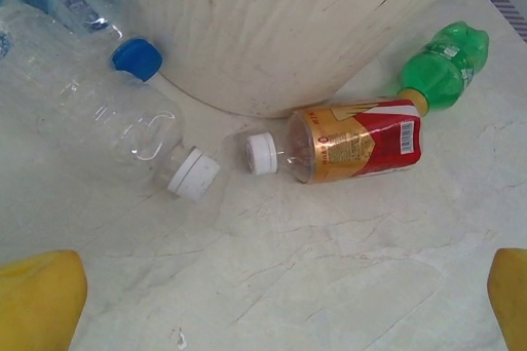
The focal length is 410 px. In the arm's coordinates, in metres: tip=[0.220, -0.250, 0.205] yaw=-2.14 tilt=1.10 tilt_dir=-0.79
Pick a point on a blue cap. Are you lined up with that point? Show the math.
Blue cap: pixel (137, 56)
Spot straight below the gripper: (158, 344)
Error right in the picture ≈ -0.050 m
Error up in the picture ≈ 0.170 m
Picture right, in the arm's axes = (cos(yaw), sin(yaw)) = (cos(-2.14), sin(-2.14)) = (-0.539, -0.842)
Picture up, in the arm's axes = (-sin(yaw), cos(yaw)) = (0.842, -0.539)
Move = error right × picture right + error up × picture up = -0.050 × (-0.539, -0.842) + 0.170 × (0.842, -0.539) = (0.170, -0.050) m
Target = tip + move = (0.220, -0.250) + (0.170, -0.050) = (0.390, -0.300) m
Length of the move = √(0.170² + (-0.050)²) = 0.177 m
Lined up (within 0.02 m)? 0.177 ≥ 0.02, so no
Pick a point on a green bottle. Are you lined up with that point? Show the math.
Green bottle: pixel (436, 77)
Spot straight below the gripper: (158, 344)
Error right in the picture ≈ 0.207 m
Error up in the picture ≈ 0.220 m
Picture right, in the arm's axes = (cos(yaw), sin(yaw)) = (cos(-2.14), sin(-2.14)) = (-0.539, -0.842)
Picture up, in the arm's axes = (-sin(yaw), cos(yaw)) = (0.842, -0.539)
Move = error right × picture right + error up × picture up = 0.207 × (-0.539, -0.842) + 0.220 × (0.842, -0.539) = (0.074, -0.293) m
Target = tip + move = (0.220, -0.250) + (0.074, -0.293) = (0.294, -0.543) m
Length of the move = √(0.074² + (-0.293)²) = 0.302 m
Lined up (within 0.02 m)? 0.302 ≥ 0.02, so no
